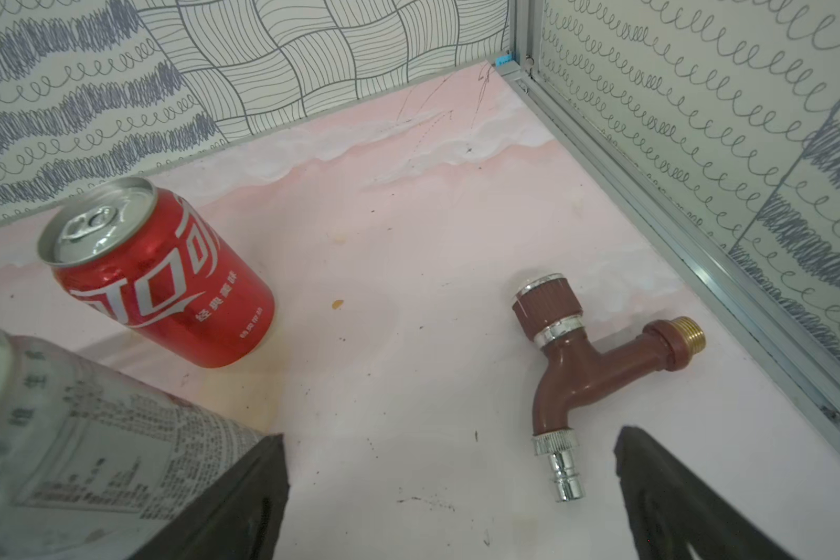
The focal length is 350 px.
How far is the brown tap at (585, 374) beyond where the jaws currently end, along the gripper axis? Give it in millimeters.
81 mm

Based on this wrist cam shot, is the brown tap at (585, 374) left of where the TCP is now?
no

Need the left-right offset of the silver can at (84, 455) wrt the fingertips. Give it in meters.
left: 0.11 m

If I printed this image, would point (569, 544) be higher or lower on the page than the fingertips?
lower

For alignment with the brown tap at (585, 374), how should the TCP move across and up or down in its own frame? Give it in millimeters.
right: 73 mm, then down: 55 mm

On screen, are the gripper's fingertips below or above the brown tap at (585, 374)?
below

